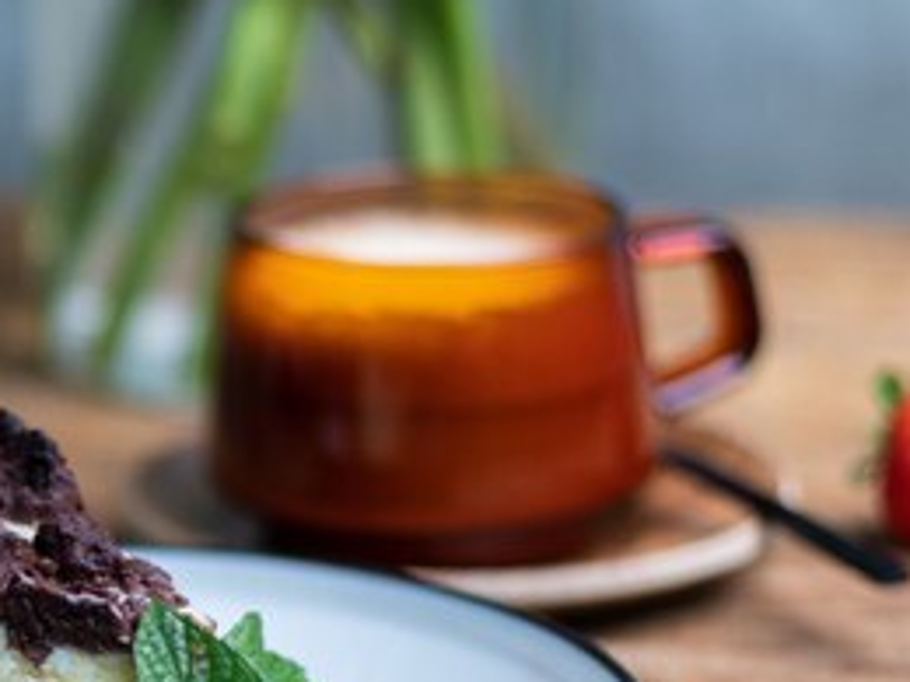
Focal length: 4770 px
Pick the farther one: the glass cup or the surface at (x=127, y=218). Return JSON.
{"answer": "surface at (x=127, y=218)"}
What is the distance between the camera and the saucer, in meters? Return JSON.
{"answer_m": 0.955}
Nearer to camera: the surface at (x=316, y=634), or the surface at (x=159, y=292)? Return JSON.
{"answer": "surface at (x=316, y=634)"}
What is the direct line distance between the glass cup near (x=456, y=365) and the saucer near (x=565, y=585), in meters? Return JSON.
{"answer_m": 0.049}
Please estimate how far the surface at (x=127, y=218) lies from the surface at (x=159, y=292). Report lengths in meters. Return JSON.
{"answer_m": 0.019}
